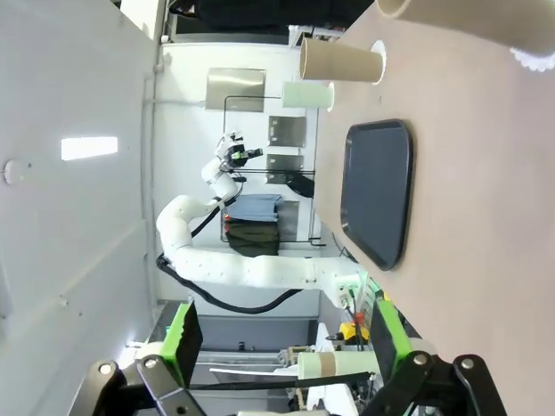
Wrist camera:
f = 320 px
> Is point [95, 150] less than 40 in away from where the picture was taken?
No
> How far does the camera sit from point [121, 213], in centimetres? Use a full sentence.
Measured from the camera, point [121, 213] is 339.9 cm away.
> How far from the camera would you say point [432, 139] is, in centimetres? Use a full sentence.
The distance from the camera to point [432, 139] is 41.7 cm.
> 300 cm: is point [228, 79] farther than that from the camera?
Yes
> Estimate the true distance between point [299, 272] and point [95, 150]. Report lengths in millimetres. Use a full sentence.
In the real scene, point [299, 272] and point [95, 150] are separated by 2590 mm, point to point.
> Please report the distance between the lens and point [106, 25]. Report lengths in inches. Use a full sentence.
From the viewpoint of this photo, point [106, 25] is 97.7 in away.
